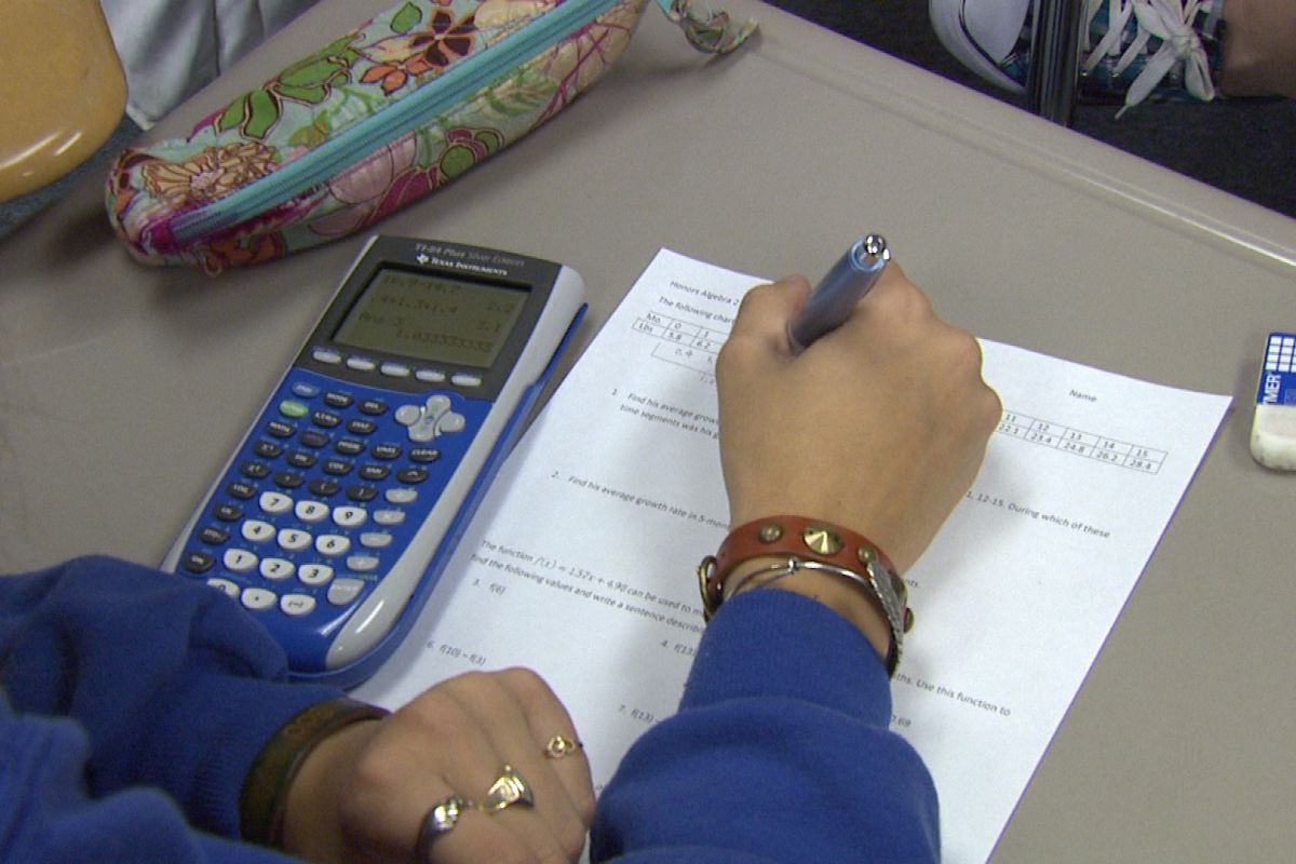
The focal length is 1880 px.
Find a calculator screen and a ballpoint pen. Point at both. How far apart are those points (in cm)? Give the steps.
Calculator screen: at (432, 319), depth ≈ 68.3 cm
Ballpoint pen: at (838, 292), depth ≈ 61.4 cm
Offset across the image ≈ 14.1 cm
Depth offset = 68.3 − 61.4 = 6.9 cm
Total distance = √(offset across the image² + depth offset²) = √(14.1² + 6.9²) = 15.7 cm
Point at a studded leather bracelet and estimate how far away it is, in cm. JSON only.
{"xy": [806, 557], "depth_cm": 58.5}
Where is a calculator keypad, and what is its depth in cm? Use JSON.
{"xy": [326, 495], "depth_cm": 63.8}
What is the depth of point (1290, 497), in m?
0.611
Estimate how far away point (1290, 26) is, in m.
0.875
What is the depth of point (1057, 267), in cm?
67.8
